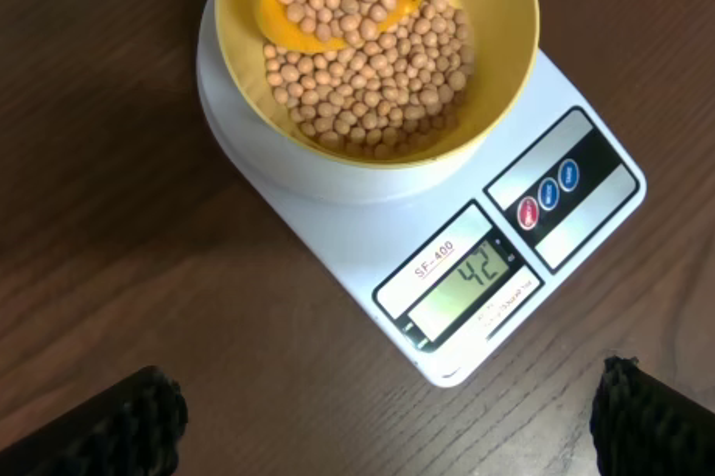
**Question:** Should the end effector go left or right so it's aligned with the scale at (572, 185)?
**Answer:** right

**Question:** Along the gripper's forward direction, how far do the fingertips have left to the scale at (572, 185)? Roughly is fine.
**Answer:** about 0.16 m

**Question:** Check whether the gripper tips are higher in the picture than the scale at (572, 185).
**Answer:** no

